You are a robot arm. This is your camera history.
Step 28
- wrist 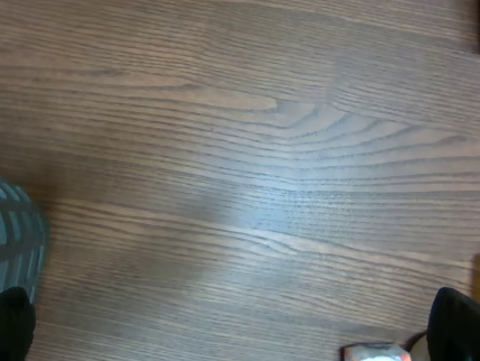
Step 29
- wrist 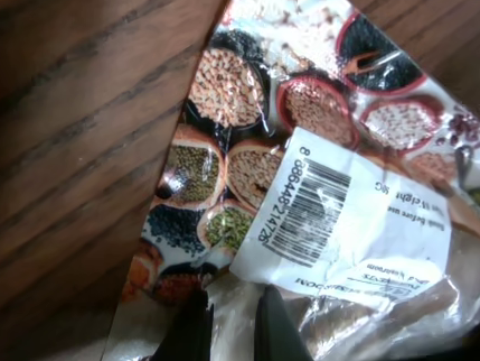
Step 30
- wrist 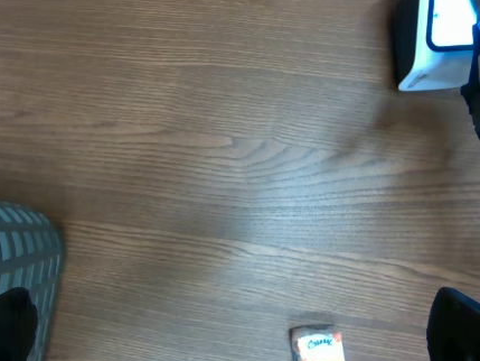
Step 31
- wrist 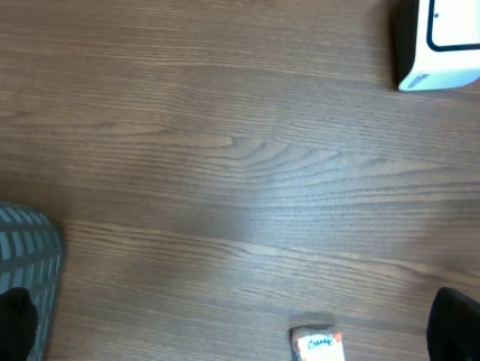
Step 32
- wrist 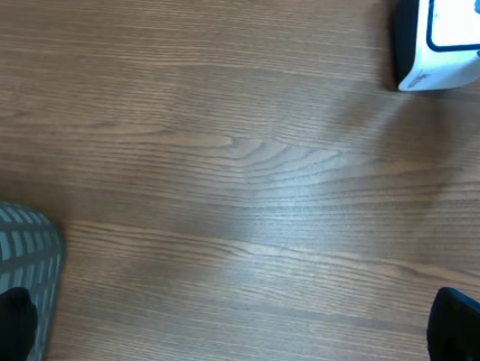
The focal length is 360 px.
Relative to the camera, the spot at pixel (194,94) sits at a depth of 18 in.
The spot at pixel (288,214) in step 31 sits 17 in from the camera.
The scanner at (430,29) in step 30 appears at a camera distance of 16 in.
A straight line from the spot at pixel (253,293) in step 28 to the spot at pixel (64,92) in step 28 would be 10 in long.
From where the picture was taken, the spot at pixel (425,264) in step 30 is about 18 in away.
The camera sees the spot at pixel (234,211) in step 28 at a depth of 13 in.
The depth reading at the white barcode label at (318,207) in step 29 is 4 in.
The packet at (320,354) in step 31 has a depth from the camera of 16 in.
